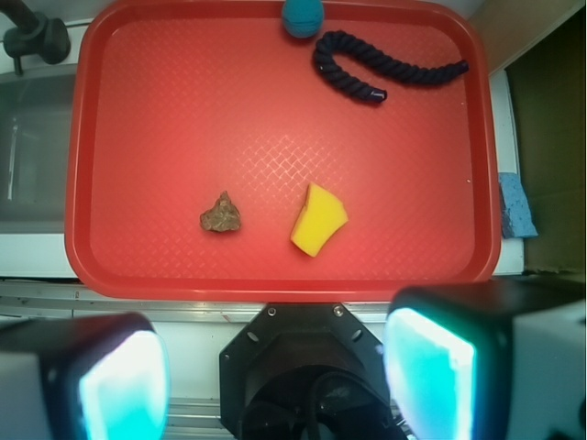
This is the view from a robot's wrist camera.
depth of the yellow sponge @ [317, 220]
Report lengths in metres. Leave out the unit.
0.262

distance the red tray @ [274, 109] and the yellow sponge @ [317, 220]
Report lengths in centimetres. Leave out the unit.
12.3

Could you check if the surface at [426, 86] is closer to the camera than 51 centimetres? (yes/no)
Yes.

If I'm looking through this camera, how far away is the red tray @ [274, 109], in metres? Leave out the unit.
0.299

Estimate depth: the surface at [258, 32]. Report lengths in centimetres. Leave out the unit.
30.6

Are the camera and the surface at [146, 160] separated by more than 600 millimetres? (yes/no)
No.

